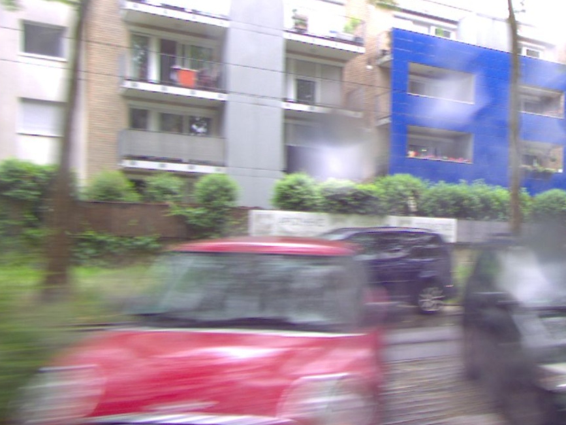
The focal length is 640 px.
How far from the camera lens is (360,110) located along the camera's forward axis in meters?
28.3

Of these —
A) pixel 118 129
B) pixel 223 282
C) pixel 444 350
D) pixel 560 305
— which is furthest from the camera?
pixel 118 129

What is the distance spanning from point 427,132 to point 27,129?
56.3 ft

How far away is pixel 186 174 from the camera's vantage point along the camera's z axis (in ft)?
89.2

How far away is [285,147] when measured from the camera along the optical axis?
1061 inches

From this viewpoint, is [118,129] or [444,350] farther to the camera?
[118,129]

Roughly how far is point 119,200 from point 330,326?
18.9 meters

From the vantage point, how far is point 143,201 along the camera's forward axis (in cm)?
2182

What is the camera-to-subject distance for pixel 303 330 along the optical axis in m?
3.55

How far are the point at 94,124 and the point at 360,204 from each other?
10.4 m

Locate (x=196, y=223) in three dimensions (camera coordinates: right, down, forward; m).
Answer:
(-2.79, 0.40, 22.37)

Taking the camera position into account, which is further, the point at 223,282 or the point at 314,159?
the point at 314,159

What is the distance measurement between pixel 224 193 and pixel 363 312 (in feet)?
61.4

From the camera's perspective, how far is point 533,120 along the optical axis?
3171 cm

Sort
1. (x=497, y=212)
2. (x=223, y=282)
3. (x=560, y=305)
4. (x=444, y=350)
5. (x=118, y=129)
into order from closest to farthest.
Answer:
1. (x=223, y=282)
2. (x=560, y=305)
3. (x=444, y=350)
4. (x=118, y=129)
5. (x=497, y=212)

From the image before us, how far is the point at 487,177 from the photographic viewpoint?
30544mm

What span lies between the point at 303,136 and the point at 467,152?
810 centimetres

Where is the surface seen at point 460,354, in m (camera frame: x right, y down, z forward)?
(1.88, 1.44, 6.57)

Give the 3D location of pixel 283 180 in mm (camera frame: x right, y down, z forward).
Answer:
(102, -1123, 23827)

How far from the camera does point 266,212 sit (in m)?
23.1

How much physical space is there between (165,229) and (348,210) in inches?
260

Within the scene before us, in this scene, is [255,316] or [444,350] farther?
[444,350]

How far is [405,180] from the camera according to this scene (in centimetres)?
2533
